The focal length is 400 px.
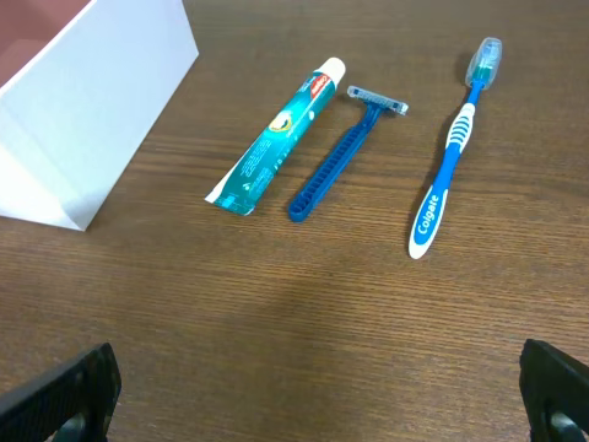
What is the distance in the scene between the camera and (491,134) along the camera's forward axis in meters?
0.267

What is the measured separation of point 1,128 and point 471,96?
0.936 feet

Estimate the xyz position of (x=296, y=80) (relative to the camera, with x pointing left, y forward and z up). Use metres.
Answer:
(-0.002, 0.323, 0.114)

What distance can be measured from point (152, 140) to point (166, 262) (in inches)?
4.26

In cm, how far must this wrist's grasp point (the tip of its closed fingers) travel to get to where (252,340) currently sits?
11.7

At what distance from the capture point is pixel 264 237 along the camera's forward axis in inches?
9.49

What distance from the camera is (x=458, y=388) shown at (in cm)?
18.2

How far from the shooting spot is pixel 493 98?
0.287 metres

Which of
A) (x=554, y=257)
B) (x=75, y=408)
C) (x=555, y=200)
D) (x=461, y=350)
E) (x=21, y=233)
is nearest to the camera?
(x=75, y=408)

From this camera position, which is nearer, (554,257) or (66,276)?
(554,257)

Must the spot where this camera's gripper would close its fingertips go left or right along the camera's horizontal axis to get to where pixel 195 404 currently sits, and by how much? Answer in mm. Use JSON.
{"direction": "left", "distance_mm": 50}

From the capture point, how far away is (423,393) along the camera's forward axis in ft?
0.598

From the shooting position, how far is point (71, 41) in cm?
22.1

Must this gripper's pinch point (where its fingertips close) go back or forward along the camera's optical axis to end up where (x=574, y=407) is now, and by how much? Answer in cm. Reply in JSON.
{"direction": "back", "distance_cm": 2.2}

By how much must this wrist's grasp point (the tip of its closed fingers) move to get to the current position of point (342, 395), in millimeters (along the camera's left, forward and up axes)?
(-19, 91, -48)

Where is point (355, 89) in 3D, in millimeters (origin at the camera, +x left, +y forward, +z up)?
(-44, 284, 95)

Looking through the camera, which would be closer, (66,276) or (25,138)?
(25,138)

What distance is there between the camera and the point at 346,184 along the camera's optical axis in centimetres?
25.7

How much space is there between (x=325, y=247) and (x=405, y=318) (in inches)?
2.35

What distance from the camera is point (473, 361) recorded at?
187 mm

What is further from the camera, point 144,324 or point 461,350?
point 144,324

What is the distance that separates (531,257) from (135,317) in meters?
0.221

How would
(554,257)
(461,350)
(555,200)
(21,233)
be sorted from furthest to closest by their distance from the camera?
(21,233) → (555,200) → (554,257) → (461,350)

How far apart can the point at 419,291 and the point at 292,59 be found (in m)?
0.228

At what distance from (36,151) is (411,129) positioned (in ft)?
0.757

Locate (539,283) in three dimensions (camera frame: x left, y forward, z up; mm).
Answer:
(-130, 205, -33)

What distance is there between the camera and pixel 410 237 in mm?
229
